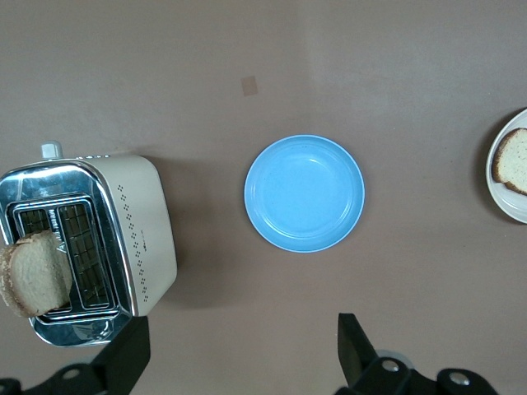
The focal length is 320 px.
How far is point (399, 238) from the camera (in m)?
0.558
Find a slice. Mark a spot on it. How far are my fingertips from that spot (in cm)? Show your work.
Where the fingertips would meet: at (246, 321), depth ~ 16.4 cm
Slice: at (35, 273), depth ~ 39.0 cm
Forward = object depth - fingertip depth = 39.0 - 16.4 = 22.6 cm
Right of the fingertips ~ -27.4 cm
Down from the fingertips ~ 2.7 cm
Straight-line distance = sqrt(forward**2 + right**2 + down**2) = sqrt(22.6**2 + (-27.4)**2 + 2.7**2) = 35.6 cm
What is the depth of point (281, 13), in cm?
50.6
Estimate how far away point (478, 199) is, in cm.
53.8
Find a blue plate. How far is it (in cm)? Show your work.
Pixel: (305, 184)
Opposite edges: (244, 193), (364, 193)
Size in pixels = 364 - 244 = 120 px
Physical size ~ 19.8 cm
Distance = focal length * physical size / size in pixels = 320 * 19.8 / 120 = 52.8 cm
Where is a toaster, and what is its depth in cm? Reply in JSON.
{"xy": [101, 203], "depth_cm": 39.0}
